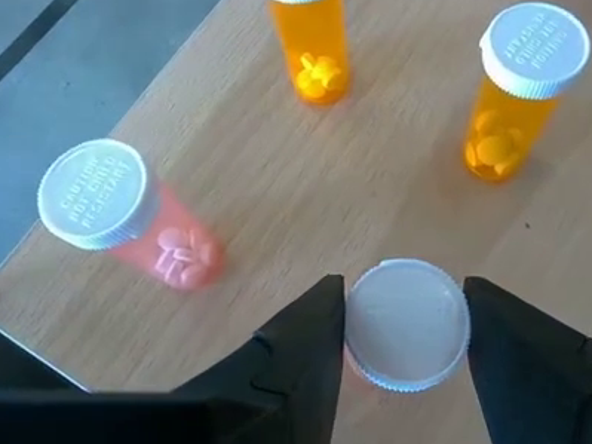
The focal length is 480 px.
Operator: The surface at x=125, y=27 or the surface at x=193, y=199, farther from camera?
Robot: surface at x=125, y=27
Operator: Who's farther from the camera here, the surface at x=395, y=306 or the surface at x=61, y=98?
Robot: surface at x=61, y=98
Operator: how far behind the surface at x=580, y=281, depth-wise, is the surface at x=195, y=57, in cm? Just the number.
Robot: 6.1
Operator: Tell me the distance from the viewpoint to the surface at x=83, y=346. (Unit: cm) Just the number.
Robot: 17.0
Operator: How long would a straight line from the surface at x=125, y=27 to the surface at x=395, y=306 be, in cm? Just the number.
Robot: 169.8
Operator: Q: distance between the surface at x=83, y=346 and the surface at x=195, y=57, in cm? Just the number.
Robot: 12.0
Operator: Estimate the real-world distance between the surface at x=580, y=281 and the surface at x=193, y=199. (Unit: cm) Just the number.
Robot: 13.9
